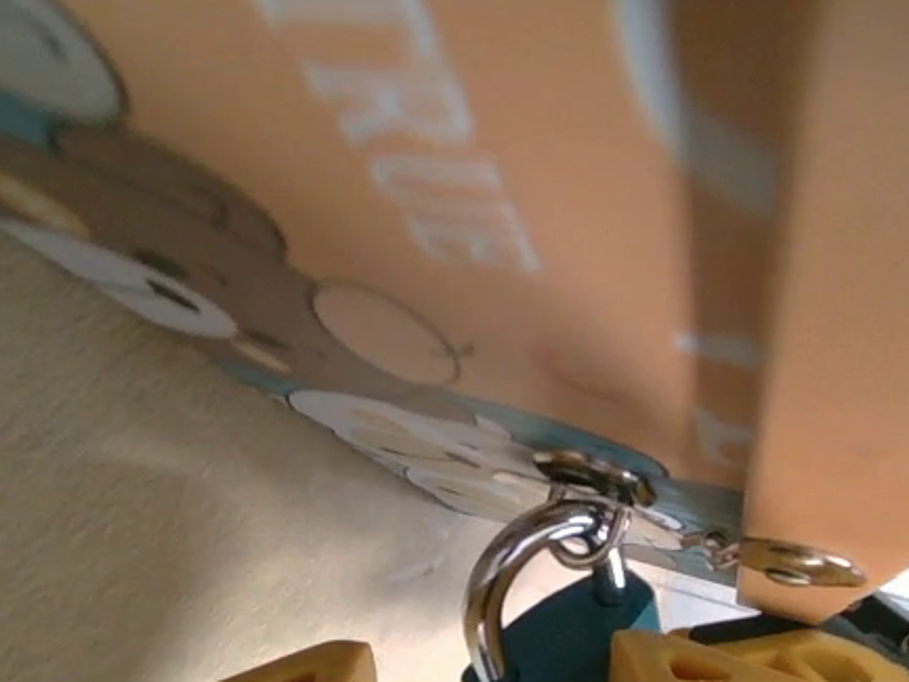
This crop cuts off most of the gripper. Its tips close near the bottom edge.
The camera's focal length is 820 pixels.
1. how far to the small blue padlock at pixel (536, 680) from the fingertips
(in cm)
0.7 cm.
